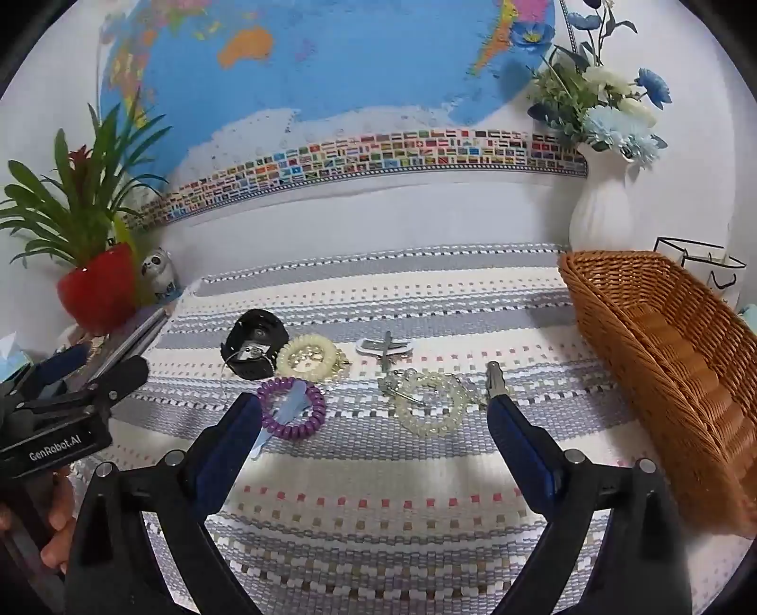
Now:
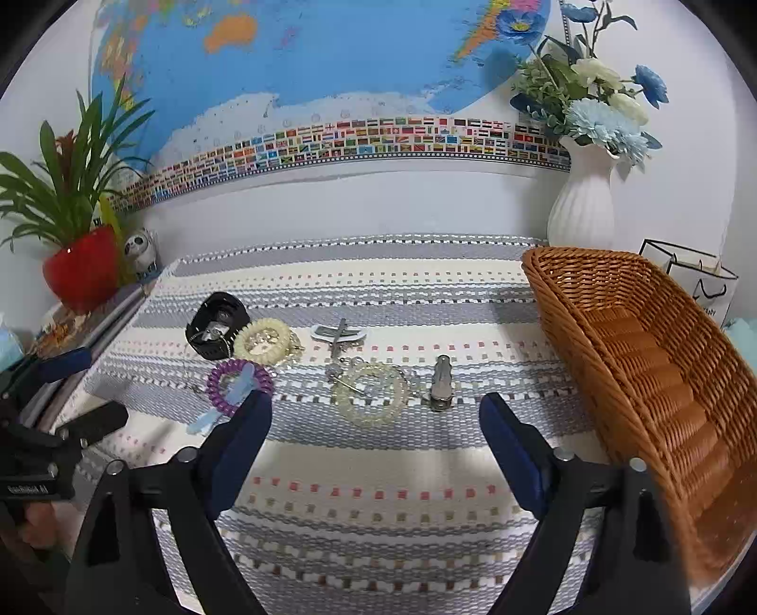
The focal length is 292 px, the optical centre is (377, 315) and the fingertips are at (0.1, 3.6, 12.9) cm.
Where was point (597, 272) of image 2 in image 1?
[622, 272]
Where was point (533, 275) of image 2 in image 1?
[572, 277]
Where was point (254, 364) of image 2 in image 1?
[304, 381]
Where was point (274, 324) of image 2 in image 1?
[317, 340]
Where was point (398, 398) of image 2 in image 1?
[457, 406]
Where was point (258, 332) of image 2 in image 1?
[300, 349]
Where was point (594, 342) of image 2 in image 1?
[636, 334]
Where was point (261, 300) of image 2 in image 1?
[296, 317]
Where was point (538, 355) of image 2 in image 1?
[579, 355]
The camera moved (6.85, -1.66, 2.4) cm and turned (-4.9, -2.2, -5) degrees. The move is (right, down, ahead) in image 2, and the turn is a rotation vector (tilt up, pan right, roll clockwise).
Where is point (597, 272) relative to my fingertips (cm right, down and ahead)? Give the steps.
Match in image 1: (622, 272)
Lens distortion: too large to triangulate
Estimated depth ≈ 22.7 cm
Right of the camera ≈ 21.9 cm
Down from the camera ≈ -4.3 cm
From the fingertips = (right, down, depth) - fingertips = (21.9, -4.3, 22.7) - (0.1, 3.6, 12.9) = (21.8, -7.9, 9.8) cm
If I closed now, would that point be between the fingertips? no
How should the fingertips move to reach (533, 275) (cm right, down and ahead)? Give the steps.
Match in image 1: (572, 277)
Lens distortion: too large to triangulate
Estimated depth ≈ 19.5 cm
Right of the camera ≈ 11.8 cm
Down from the camera ≈ -3.0 cm
From the fingertips = (right, down, depth) - fingertips = (11.8, -3.0, 19.5) - (0.1, 3.6, 12.9) = (11.7, -6.6, 6.6) cm
If I closed now, would that point be between the fingertips? no
